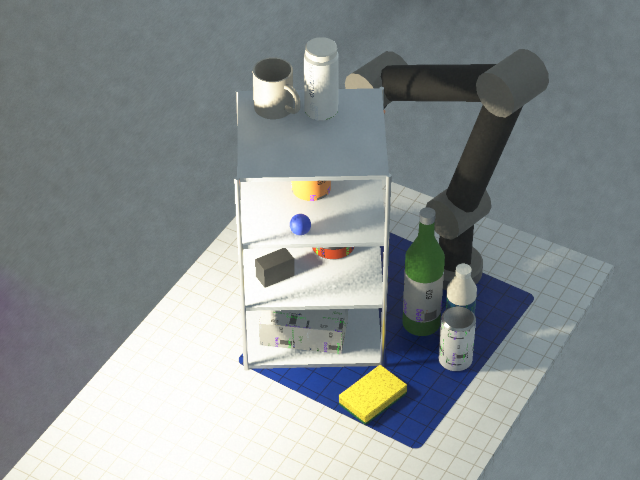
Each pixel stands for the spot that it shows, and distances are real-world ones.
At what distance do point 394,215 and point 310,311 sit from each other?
1.320 ft

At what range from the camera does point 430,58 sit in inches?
215.45

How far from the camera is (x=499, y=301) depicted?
11.445 feet

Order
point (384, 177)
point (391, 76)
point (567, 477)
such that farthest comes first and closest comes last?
point (567, 477), point (391, 76), point (384, 177)

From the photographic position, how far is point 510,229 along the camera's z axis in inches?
143.36

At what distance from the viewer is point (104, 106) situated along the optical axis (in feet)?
17.402

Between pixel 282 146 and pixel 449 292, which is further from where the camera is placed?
pixel 449 292

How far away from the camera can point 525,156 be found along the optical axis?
5.133 metres

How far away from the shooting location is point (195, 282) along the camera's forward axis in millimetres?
3530

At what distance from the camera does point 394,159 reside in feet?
16.812

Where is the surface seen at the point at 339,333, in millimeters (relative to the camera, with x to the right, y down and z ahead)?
(38, 181, 3332)

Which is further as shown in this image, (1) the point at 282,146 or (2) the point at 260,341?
(2) the point at 260,341

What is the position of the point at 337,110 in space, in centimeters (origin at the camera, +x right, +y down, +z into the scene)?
(3.2, -23.5, 312.4)

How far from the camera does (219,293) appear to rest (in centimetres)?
350.8

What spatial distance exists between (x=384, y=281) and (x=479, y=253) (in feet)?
1.341

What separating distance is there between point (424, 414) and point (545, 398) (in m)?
1.241

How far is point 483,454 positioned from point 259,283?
1.747 ft
